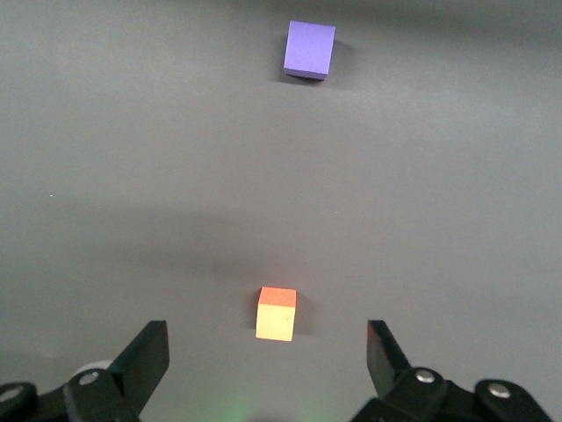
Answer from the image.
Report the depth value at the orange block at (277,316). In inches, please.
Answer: 21.7 in
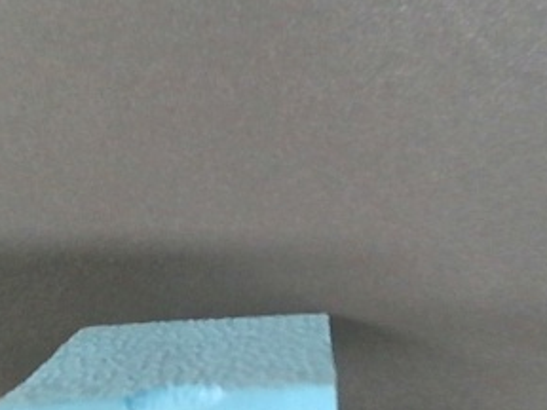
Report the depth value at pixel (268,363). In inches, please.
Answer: 5.2 in
